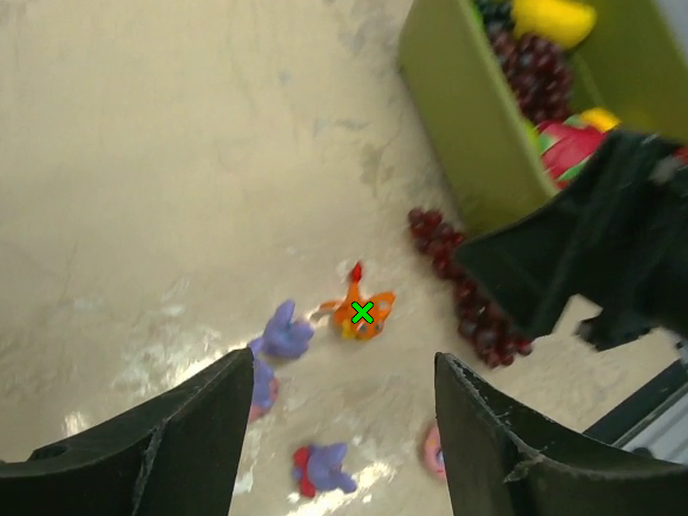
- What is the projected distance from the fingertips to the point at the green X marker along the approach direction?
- The point at the green X marker: 182 mm.
